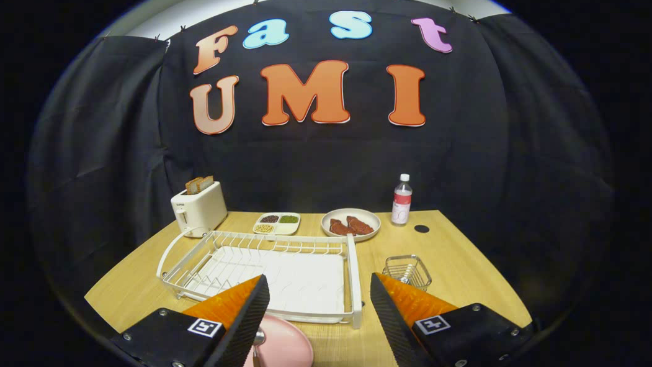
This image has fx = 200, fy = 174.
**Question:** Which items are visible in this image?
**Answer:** Toaster with bread, dish rack, divided dish, plate of food, bottle, wire basket, pink plate, letters, gripper fingers

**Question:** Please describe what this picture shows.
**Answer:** Two black and orange gripper fingers extend over a wooden table set with kitchen items, in front of a black curtain decorated with colourful letters.

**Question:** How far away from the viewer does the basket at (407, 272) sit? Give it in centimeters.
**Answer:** 34.7 centimetres

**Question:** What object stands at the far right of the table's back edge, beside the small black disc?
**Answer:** A bottle

